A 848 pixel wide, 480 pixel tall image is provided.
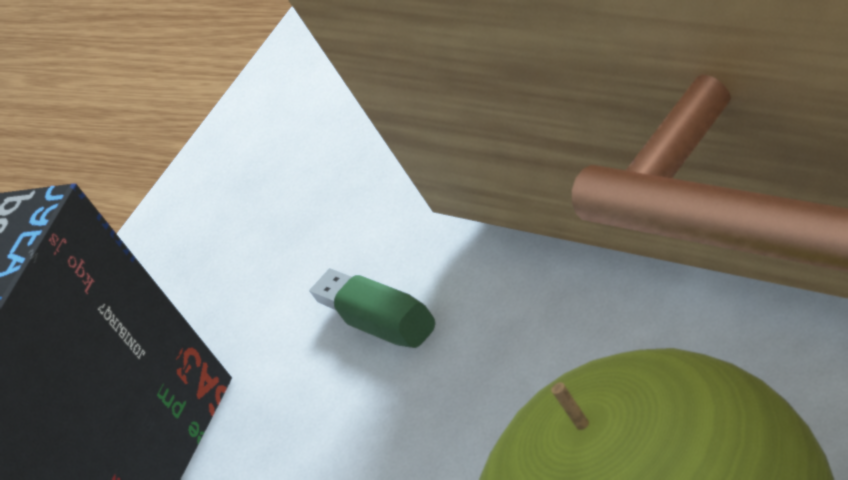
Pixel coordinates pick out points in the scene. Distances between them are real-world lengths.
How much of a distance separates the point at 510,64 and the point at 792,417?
11.1 centimetres

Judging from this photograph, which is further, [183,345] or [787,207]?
[183,345]

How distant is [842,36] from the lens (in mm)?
401

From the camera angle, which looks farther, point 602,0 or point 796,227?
point 602,0

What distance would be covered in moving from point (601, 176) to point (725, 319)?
0.084m

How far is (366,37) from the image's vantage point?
0.513 m

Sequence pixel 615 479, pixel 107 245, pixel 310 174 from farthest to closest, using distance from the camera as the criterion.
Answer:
pixel 310 174 → pixel 107 245 → pixel 615 479

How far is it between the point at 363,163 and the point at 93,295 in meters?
0.106

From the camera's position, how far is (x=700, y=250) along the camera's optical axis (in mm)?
494

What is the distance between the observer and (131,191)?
2.298 m

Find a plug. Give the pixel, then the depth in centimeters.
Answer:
(375, 308), 54.6 centimeters

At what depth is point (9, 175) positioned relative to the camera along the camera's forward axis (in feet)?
8.023

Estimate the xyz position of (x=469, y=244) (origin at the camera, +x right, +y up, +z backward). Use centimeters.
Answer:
(1.1, -0.1, -56.5)

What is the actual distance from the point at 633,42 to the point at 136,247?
9.18 inches

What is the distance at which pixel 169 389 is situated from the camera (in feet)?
1.815

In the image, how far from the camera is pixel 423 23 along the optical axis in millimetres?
492

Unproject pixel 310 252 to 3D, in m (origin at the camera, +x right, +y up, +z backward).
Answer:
(-0.030, -0.003, -0.597)

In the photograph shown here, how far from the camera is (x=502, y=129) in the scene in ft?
1.664
